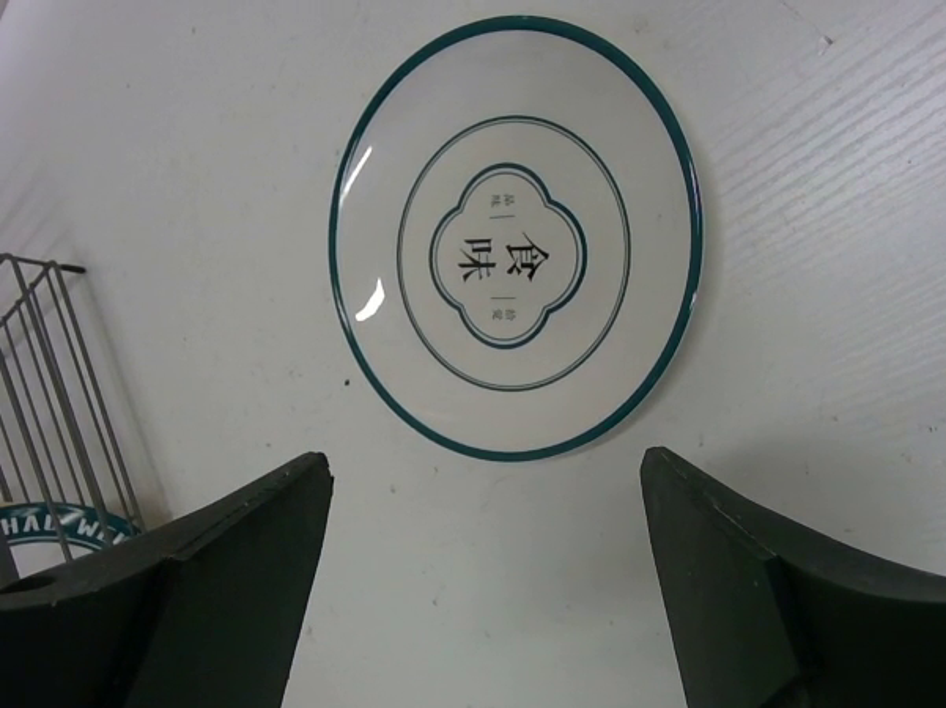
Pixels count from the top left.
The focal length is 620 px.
Give me the depth of the plate @ [515, 227]. (Unit: cm)
27.1 cm
what's the side-to-side gap from the fingers to the plate @ [515, 227]
(Unit: cm)
1.0 cm to the right
